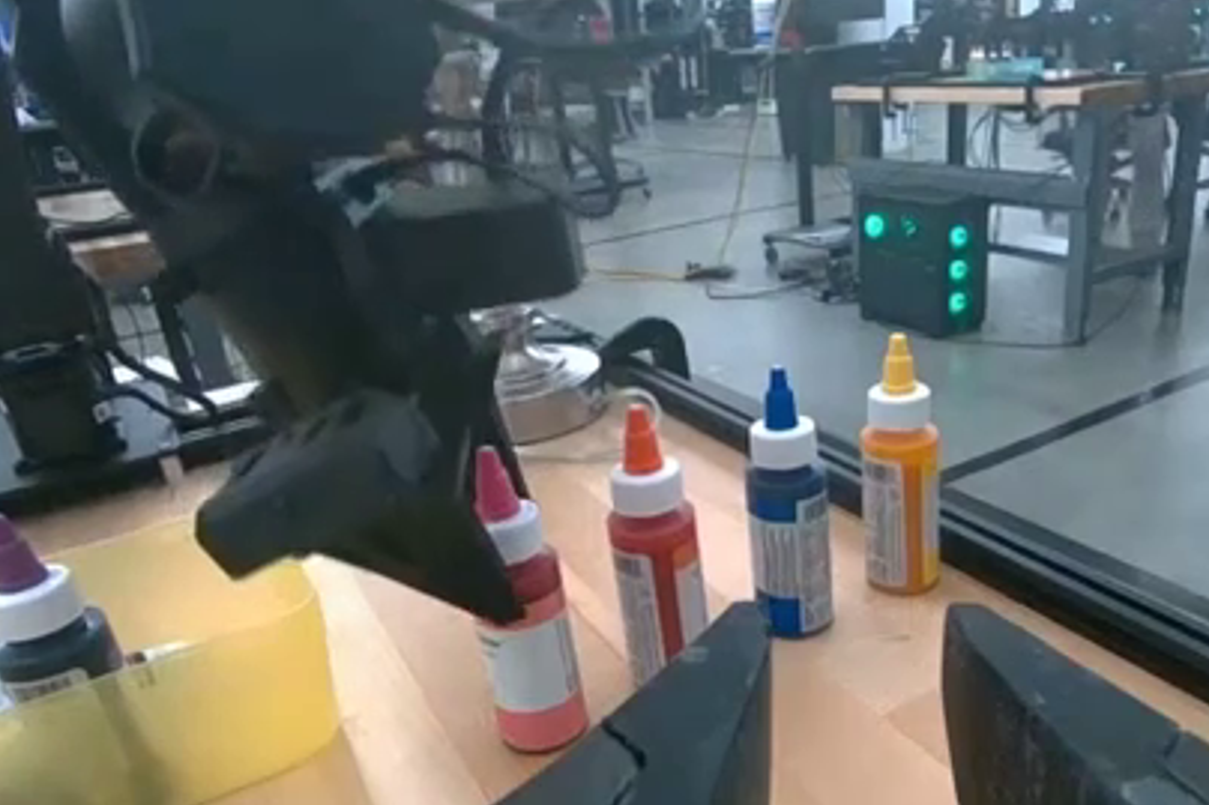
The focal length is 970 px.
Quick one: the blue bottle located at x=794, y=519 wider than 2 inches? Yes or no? no
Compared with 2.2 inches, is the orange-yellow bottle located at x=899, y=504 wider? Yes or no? no
